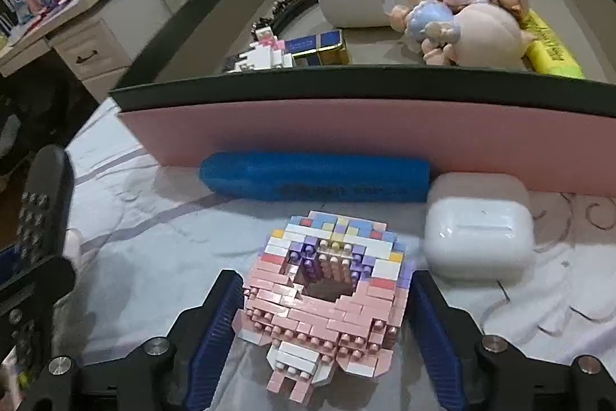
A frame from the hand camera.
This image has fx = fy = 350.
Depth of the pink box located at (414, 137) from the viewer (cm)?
roughly 12.5 cm
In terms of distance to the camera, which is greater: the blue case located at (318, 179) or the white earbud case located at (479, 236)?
the blue case
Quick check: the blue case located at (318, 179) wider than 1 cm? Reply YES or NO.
YES
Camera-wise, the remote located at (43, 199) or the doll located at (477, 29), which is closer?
the remote
